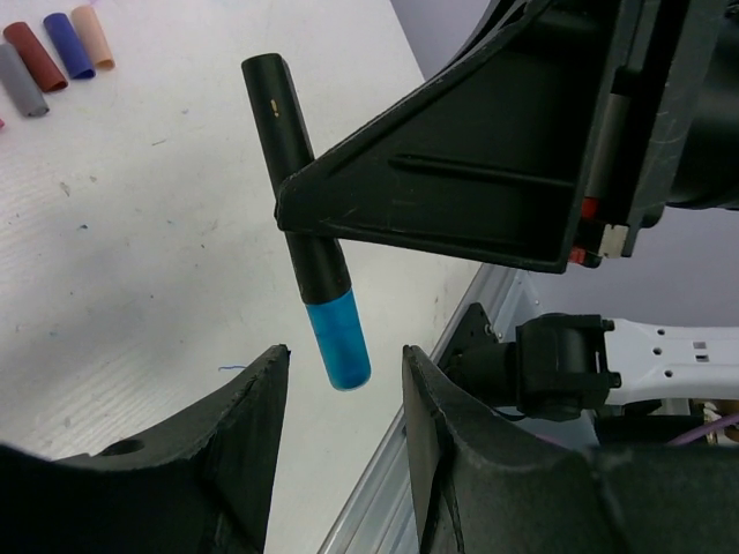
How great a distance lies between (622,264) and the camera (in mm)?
637

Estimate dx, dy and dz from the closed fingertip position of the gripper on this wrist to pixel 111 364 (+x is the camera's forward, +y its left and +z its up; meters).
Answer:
(0.077, 0.126, -0.018)

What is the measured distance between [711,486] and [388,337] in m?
0.38

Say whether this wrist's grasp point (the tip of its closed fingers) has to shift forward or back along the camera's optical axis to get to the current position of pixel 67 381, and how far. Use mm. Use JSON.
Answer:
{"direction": "forward", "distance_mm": 61}

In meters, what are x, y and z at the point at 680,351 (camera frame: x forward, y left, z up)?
(0.341, -0.233, -0.054)

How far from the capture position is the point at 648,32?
0.11 metres

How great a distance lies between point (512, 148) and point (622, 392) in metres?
0.31

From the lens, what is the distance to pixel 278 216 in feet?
0.42

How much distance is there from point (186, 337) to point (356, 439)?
0.16 m

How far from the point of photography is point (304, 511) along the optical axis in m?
0.30

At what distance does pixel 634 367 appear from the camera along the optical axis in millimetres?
348

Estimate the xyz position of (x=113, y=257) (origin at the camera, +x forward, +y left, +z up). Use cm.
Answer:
(23.7, 13.9, 1.2)

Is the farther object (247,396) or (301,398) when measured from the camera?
(301,398)

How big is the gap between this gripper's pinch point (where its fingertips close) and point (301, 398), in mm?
184

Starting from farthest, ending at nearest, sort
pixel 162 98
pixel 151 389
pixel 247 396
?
1. pixel 162 98
2. pixel 151 389
3. pixel 247 396

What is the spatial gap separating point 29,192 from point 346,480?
26.8 cm

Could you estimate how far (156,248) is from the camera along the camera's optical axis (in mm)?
256

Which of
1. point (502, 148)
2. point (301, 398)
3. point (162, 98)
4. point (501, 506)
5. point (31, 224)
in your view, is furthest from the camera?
point (301, 398)

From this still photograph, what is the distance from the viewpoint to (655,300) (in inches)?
25.25

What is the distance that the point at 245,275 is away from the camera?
300mm

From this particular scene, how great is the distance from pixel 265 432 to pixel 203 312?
188mm

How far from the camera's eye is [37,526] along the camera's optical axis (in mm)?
37

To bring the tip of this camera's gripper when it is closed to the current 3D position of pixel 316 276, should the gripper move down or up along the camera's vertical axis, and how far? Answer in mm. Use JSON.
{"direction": "up", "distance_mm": 26}

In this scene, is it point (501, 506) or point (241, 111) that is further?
point (241, 111)

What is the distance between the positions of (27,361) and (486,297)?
1.569 ft

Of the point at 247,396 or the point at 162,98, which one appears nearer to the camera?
the point at 247,396

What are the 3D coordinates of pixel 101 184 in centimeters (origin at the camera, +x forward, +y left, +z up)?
(23.9, 14.8, 5.2)
